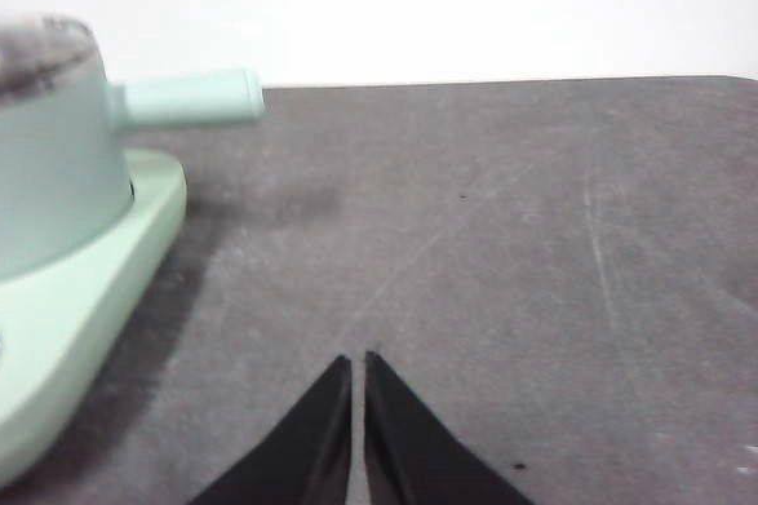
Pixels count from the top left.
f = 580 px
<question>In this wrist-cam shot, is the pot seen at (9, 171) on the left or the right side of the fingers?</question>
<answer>Left</answer>
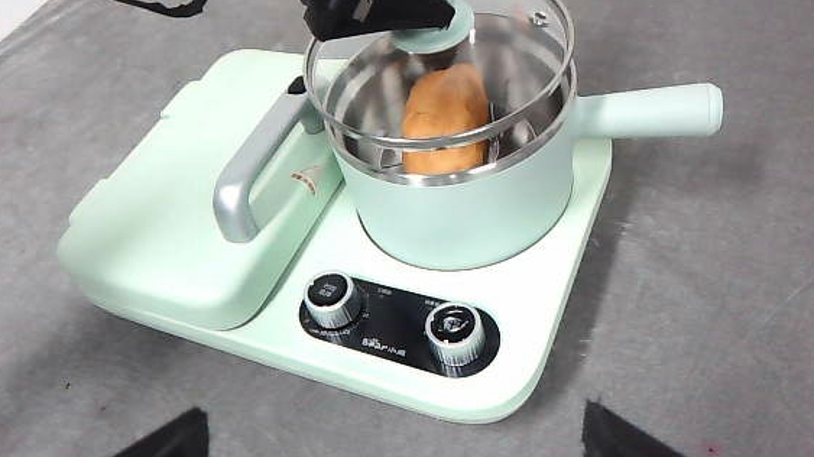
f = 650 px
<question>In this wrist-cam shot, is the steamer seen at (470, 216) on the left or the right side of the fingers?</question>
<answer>Right</answer>
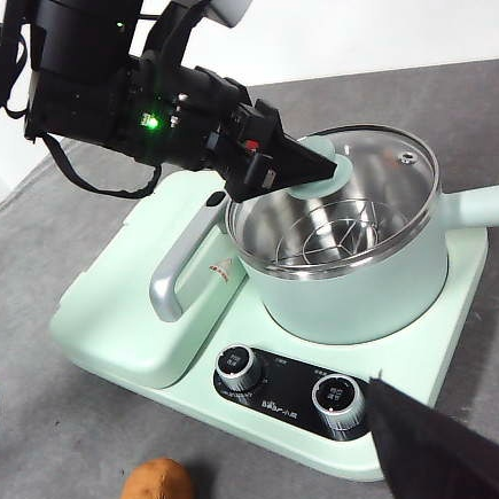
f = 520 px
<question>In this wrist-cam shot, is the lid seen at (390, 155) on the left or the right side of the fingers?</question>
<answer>Right</answer>
